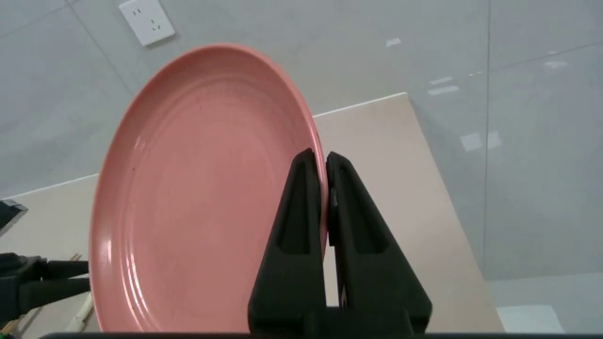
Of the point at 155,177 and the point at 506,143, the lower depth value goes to the point at 155,177.
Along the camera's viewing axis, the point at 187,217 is 6.7 inches out.
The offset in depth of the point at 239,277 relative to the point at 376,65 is -19.3 inches.
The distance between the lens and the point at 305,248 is 3.2 inches.
